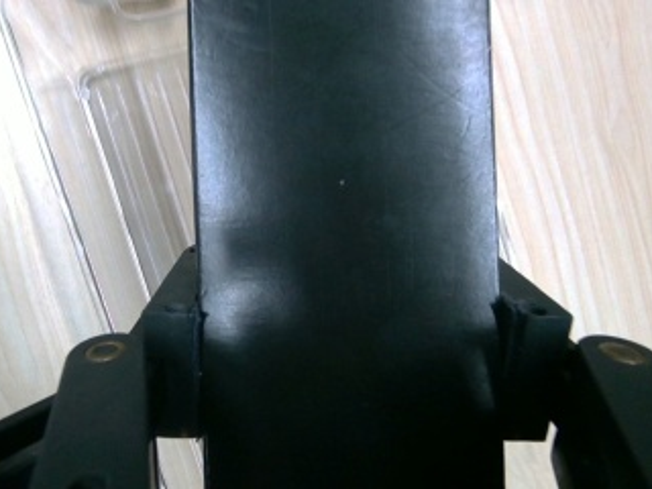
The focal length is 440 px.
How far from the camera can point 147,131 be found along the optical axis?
0.729 feet

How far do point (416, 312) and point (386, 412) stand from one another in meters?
0.018

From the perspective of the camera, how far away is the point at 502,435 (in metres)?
0.078

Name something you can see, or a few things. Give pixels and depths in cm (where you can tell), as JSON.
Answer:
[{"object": "black box", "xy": [343, 204], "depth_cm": 7.5}, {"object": "clear bin", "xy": [109, 153]}]

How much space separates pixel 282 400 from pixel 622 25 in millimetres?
332

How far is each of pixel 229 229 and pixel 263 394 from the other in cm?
2.9

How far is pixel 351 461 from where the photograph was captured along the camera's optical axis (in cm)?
7.5

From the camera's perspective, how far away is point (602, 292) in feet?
0.931

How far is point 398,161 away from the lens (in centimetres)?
7.6

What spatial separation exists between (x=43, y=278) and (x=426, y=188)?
0.208 m

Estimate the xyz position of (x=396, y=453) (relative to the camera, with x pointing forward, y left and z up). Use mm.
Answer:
(76, -12, -35)

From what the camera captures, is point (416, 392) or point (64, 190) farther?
point (64, 190)

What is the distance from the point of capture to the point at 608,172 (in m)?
0.286

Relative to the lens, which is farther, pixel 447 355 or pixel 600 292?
pixel 600 292

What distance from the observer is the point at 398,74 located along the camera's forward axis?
0.076 metres

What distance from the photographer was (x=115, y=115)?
8.60 inches

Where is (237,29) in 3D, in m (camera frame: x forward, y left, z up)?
(0.074, 0.015, 0.036)

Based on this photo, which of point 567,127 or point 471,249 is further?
point 567,127
